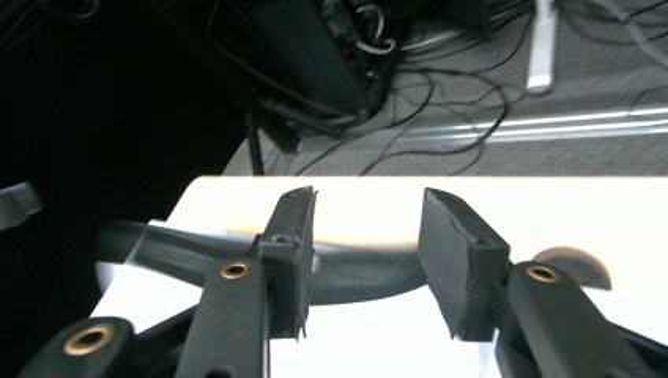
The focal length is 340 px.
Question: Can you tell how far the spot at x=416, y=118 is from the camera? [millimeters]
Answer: 1311 mm

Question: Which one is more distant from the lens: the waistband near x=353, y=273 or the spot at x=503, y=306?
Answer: The waistband near x=353, y=273

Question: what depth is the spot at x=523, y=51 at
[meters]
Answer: 1.222 m

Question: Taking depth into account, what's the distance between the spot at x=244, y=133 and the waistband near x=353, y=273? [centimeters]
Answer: 116.9 cm

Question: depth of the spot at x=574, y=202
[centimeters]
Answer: 25.6 cm

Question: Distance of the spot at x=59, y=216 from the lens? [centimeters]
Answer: 68.9 cm

